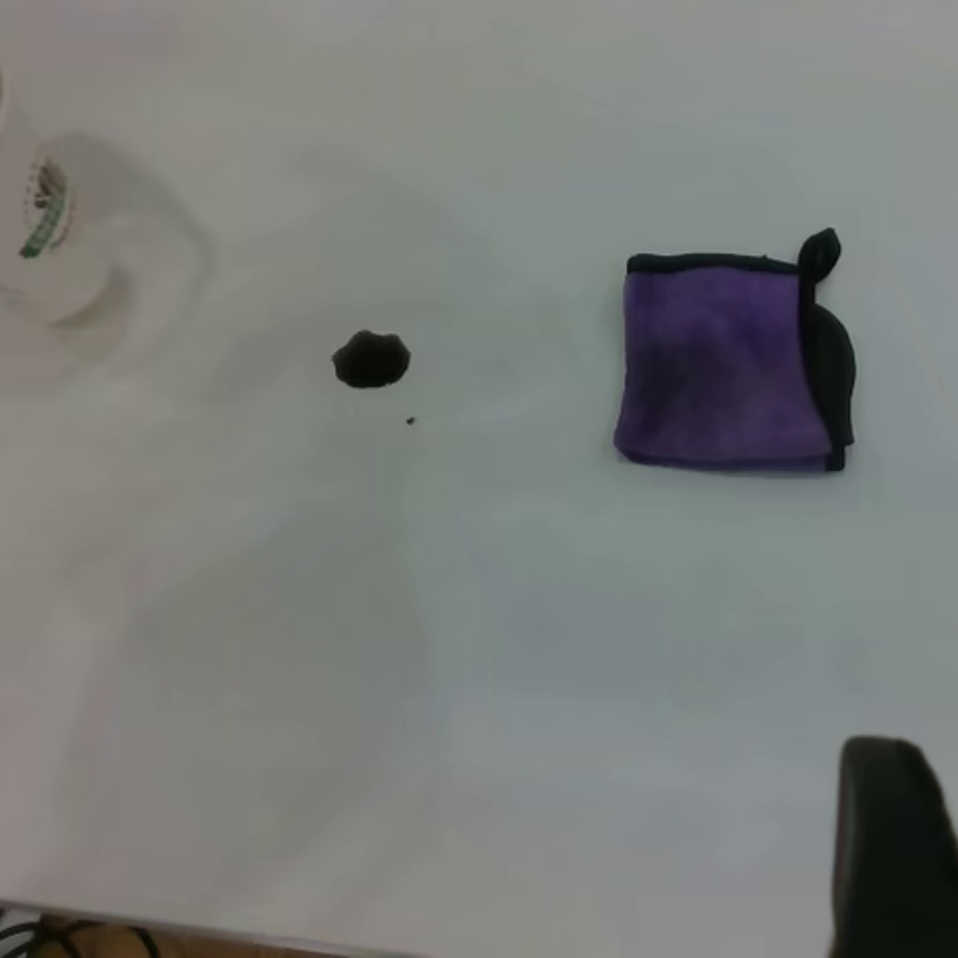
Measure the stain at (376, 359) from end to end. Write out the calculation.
Physical size ≈ 4.0 cm
Opposite edges: (332, 359), (410, 359)
Size in the image = 410 - 332 = 78 px
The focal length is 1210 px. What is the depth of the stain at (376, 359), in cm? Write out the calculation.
Distance from the camera = focal length · physical size / size in the image = 1210 · 4.0 / 78 = 62.1 cm
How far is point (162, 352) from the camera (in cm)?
62.4
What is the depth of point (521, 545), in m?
0.548
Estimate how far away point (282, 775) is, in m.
0.503
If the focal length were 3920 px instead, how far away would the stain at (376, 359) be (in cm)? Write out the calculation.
Distance from the camera = focal length · physical size / size in the image = 3920 · 4.0 / 78 = 201.0 cm
